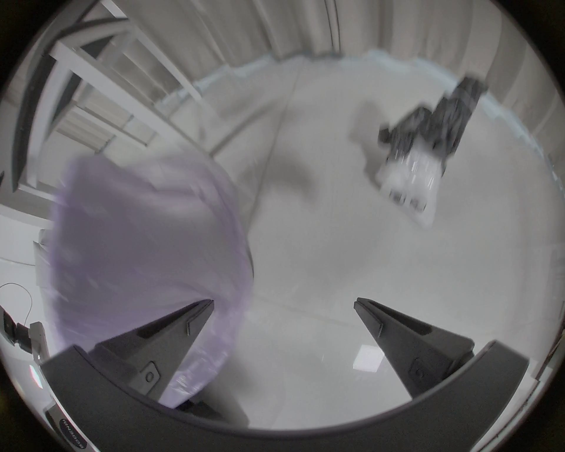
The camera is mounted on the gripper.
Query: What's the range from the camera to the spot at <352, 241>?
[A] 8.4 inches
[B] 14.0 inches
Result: [A]
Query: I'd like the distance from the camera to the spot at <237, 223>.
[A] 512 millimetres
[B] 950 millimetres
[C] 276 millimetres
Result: [C]
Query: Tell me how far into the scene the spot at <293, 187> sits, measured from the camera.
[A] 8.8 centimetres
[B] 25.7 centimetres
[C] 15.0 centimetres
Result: [B]
